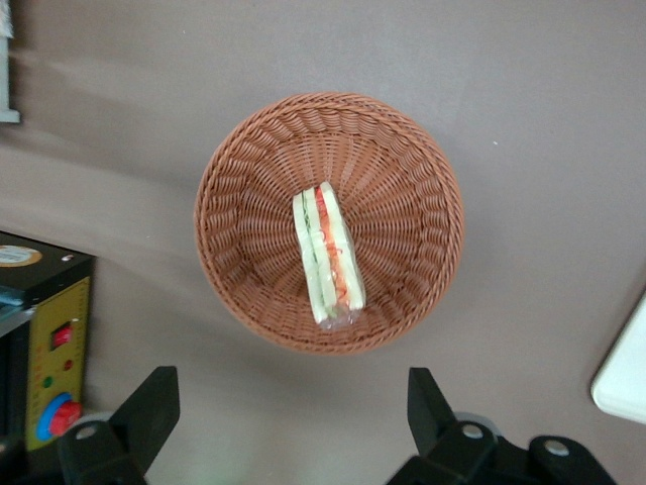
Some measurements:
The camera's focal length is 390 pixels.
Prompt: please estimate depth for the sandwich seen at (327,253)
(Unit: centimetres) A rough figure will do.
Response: 39 cm

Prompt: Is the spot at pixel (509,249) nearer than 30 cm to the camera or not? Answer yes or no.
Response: no

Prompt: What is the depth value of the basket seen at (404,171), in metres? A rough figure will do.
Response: 0.45 m

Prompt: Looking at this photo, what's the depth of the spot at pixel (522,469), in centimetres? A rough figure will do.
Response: 10 cm

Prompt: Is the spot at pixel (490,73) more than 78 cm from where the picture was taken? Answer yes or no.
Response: no

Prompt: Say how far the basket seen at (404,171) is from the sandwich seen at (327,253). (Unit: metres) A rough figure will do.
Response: 0.14 m

